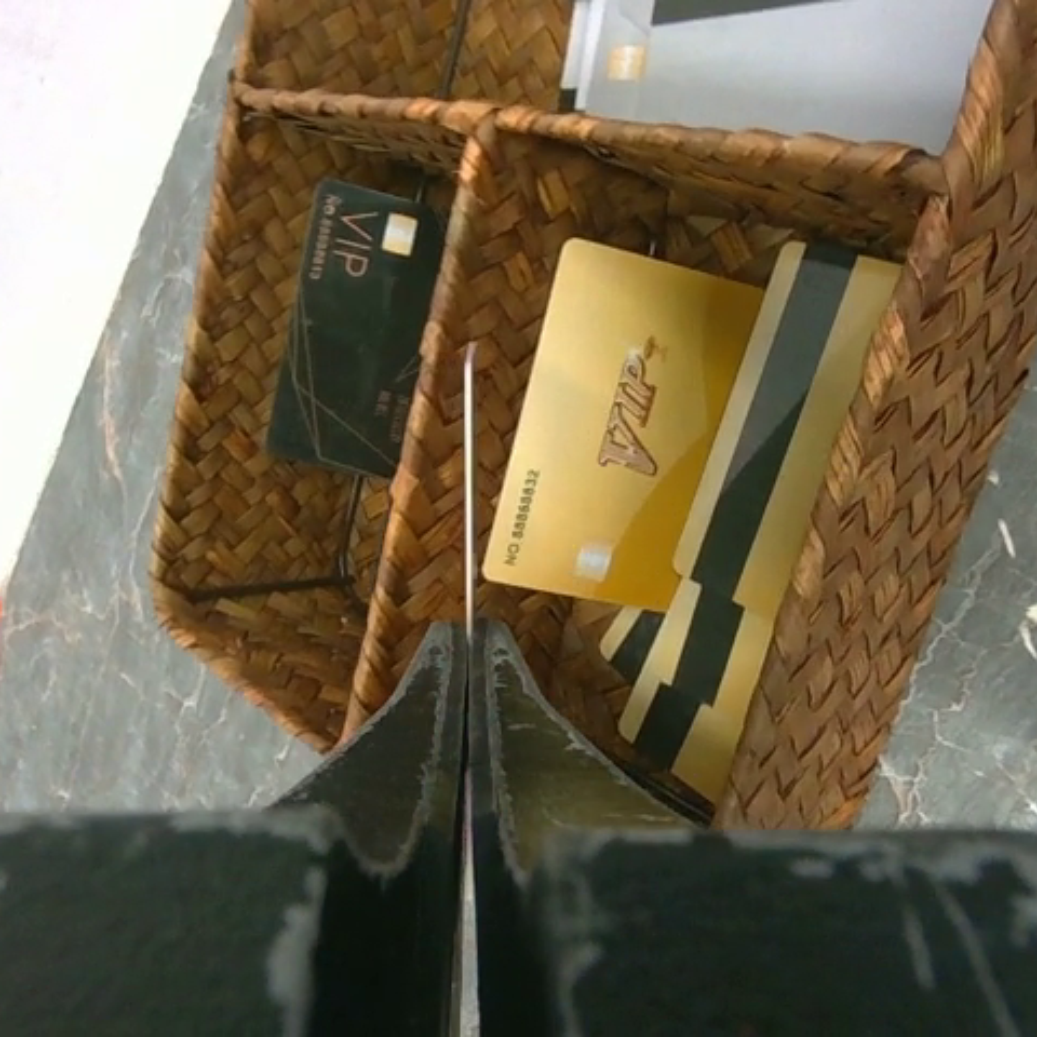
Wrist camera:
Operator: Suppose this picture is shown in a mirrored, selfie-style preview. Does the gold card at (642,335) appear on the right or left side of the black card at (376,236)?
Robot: Left.
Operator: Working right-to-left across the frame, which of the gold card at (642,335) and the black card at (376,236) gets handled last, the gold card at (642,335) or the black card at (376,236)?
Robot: The black card.
